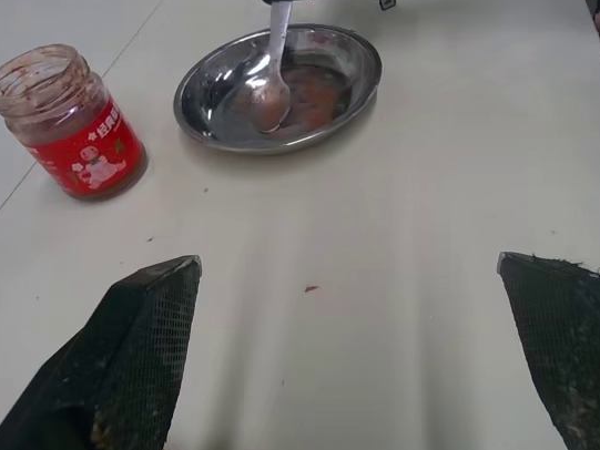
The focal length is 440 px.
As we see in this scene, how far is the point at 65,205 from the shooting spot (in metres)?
0.293

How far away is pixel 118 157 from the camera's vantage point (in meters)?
0.276

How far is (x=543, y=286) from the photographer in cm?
8.2

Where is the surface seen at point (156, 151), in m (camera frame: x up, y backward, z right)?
(0.051, -0.311, -0.101)

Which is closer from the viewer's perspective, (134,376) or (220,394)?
(134,376)

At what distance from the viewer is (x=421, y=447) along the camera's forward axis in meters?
0.163

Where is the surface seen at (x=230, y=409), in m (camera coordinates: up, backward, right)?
(-0.079, -0.186, -0.030)

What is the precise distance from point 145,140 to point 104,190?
56mm

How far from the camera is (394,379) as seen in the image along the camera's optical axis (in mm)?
181

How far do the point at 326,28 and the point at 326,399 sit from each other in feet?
0.837

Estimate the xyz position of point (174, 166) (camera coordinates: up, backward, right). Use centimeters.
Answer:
(3.9, -29.8, -8.4)

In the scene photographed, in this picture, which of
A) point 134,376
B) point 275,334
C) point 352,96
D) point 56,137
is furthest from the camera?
point 352,96

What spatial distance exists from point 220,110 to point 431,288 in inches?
7.79

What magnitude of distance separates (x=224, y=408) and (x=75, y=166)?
0.171 m

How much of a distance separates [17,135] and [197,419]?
192 mm

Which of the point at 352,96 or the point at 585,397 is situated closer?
the point at 585,397

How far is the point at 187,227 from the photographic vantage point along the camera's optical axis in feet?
0.852

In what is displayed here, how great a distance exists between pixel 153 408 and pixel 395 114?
0.836 ft

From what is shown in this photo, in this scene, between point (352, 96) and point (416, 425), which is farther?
point (352, 96)

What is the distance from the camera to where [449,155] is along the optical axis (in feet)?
0.844

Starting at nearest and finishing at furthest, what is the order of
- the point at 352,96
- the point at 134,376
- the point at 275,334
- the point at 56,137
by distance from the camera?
1. the point at 134,376
2. the point at 275,334
3. the point at 56,137
4. the point at 352,96

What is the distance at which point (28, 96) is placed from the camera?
9.57 inches

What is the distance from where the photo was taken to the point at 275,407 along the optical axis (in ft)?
0.601
